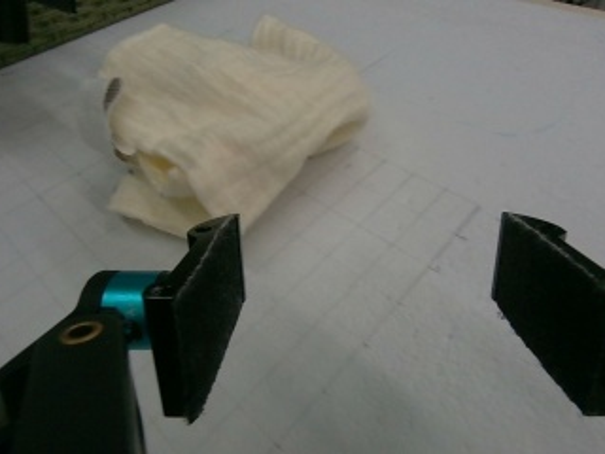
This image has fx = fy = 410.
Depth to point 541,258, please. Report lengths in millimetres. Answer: ~79 millimetres.
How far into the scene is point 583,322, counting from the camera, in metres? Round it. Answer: ~0.07 metres.
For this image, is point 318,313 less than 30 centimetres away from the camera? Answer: Yes.
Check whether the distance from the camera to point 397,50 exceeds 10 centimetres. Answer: Yes.
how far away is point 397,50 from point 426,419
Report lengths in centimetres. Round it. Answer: ~28 centimetres.
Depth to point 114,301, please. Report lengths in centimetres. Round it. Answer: ~7 centimetres.
